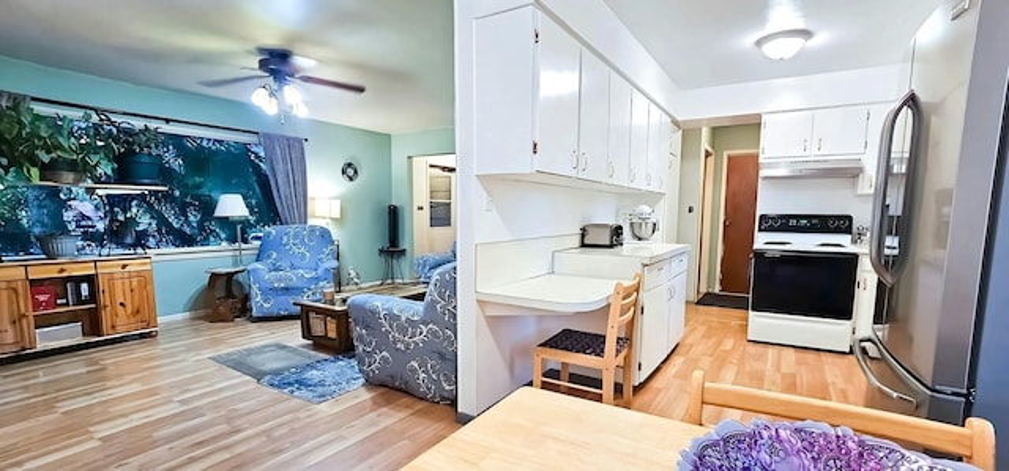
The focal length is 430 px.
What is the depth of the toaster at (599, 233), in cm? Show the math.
Edges: (580, 234), (623, 235)
Real size ≈ 32.1 cm
Size in pixels = √((623 - 580)² + (235 - 234)²) = 43 px
Depth = focal length · real size / size in pixels = 430 · 32.1 / 43 = 321.0 cm
